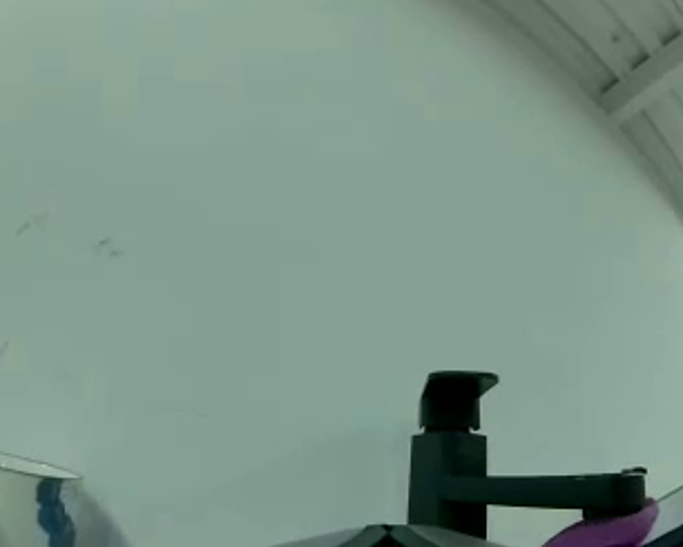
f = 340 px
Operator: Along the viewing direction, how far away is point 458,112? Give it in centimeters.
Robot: 58.1
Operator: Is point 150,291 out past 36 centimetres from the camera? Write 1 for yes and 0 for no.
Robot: 0
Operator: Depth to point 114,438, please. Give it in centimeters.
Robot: 18.2
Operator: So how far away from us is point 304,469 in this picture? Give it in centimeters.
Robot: 21.3
